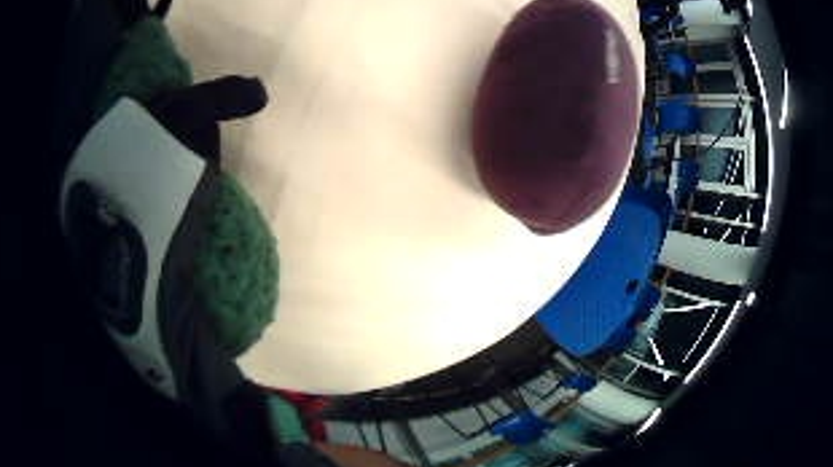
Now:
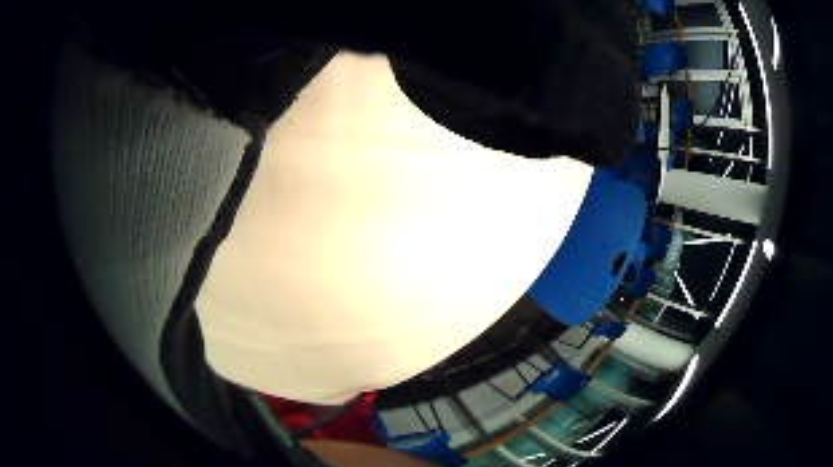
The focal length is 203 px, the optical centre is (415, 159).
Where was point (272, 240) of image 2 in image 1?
[367, 28]
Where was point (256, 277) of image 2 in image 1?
[299, 79]
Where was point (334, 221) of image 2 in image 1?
[450, 41]
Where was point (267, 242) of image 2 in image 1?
[357, 29]
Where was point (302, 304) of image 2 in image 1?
[342, 160]
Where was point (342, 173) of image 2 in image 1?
[471, 4]
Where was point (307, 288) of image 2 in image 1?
[370, 126]
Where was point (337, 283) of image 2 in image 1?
[415, 134]
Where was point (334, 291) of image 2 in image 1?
[405, 148]
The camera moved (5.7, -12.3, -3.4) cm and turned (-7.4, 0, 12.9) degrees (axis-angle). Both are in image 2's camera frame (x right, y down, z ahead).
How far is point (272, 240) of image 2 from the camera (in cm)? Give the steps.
In image 1: (367, 28)
Lens distortion: too large to triangulate
Estimated depth ≈ 11.3 cm
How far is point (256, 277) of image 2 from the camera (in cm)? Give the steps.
In image 1: (299, 79)
Lens distortion: too large to triangulate
Estimated depth ≈ 11.1 cm
